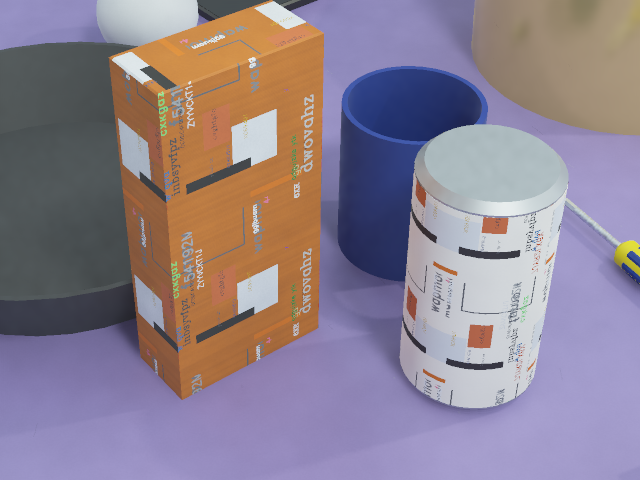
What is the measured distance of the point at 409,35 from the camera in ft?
2.799

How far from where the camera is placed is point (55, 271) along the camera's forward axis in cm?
64.2

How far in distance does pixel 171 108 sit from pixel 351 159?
0.160 metres

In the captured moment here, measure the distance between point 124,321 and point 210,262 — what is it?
3.93 inches

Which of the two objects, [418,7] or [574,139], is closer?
[574,139]

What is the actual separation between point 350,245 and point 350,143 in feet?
0.209

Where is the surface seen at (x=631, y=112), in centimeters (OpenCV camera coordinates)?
(19.1, -7.8, 74.8)

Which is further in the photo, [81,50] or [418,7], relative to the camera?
[418,7]

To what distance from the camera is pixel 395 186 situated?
23.97 inches

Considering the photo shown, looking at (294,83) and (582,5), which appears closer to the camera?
(294,83)

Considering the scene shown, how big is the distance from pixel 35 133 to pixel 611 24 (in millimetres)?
351

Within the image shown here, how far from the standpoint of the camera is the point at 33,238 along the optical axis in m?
0.664

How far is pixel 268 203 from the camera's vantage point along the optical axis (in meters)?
0.543

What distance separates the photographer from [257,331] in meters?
0.585

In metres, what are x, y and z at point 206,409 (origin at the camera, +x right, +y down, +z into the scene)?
(-0.053, 0.080, 0.572)

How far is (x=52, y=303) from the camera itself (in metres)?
0.570

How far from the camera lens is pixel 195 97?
0.483 metres
